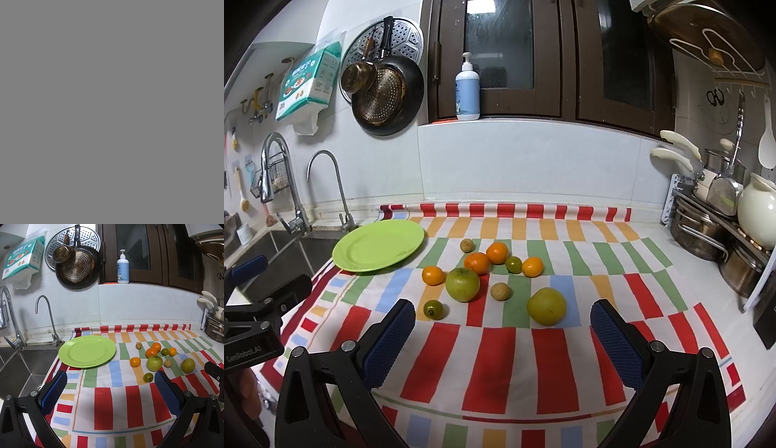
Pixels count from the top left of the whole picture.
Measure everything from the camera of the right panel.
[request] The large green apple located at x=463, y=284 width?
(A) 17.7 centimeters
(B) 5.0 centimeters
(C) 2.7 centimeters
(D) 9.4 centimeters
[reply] B
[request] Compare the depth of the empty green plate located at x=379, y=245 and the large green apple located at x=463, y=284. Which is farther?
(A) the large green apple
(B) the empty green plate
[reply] B
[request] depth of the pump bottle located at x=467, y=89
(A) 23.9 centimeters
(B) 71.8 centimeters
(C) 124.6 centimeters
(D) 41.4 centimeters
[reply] D
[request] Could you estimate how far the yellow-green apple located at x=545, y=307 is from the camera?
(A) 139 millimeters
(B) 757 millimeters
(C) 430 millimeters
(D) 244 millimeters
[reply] D
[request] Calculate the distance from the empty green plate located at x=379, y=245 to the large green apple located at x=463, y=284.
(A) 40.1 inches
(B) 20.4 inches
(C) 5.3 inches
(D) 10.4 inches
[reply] D
